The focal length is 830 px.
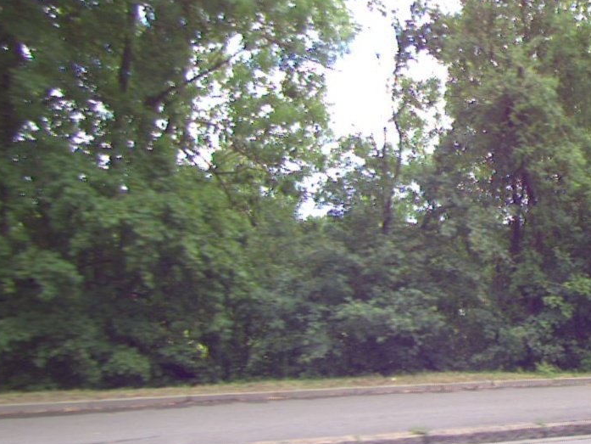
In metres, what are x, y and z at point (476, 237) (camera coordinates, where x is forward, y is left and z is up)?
(11.31, -2.50, -0.19)

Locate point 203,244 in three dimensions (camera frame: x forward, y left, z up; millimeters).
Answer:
(10810, 1111, -277)

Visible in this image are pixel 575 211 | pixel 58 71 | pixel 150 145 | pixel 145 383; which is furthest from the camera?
pixel 575 211

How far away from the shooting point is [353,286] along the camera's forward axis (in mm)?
12562

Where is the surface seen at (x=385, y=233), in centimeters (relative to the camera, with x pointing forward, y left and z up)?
(1166, -127, -16)

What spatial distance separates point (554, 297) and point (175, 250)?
5650 mm

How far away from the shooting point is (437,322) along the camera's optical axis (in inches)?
476

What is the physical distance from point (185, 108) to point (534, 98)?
28.3 ft

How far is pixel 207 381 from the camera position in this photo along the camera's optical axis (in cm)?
985

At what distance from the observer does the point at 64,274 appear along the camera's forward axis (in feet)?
32.5

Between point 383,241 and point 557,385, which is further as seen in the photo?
point 383,241

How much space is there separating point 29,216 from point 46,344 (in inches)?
72.6

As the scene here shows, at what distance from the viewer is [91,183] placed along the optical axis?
33.1 feet

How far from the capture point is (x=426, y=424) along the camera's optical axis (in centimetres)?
776

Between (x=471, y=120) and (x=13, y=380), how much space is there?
699cm

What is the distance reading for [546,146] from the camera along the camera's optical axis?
1213 cm

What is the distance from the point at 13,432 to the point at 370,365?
542cm

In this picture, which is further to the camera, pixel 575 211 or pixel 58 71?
pixel 575 211

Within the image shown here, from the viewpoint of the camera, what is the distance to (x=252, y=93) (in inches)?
699

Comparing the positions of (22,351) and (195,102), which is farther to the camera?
(195,102)

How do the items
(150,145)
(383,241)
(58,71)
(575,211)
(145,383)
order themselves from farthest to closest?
1. (575,211)
2. (150,145)
3. (383,241)
4. (58,71)
5. (145,383)

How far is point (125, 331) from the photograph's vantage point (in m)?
11.3

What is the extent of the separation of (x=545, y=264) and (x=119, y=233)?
6.55 metres
